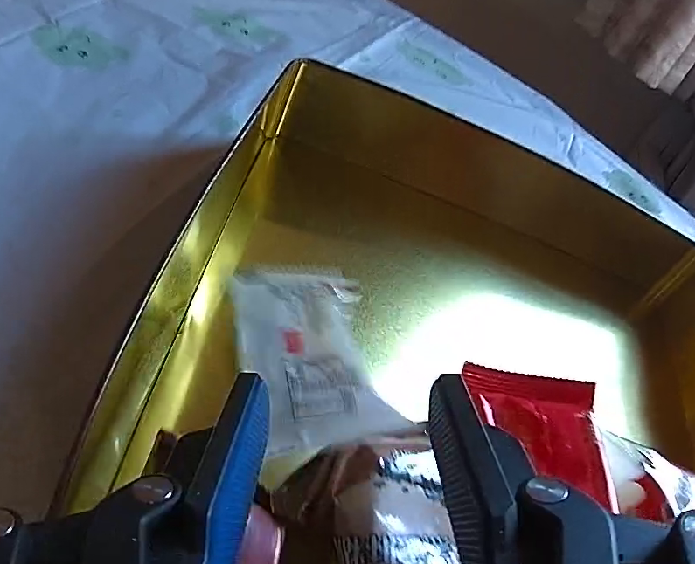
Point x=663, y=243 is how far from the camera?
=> 28.6 cm
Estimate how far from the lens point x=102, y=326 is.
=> 18.0 cm
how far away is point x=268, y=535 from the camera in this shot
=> 12.4 cm
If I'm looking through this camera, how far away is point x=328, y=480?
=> 14.3 cm
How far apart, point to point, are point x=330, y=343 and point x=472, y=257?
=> 12.8 cm
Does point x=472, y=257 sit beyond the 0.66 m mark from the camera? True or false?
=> false
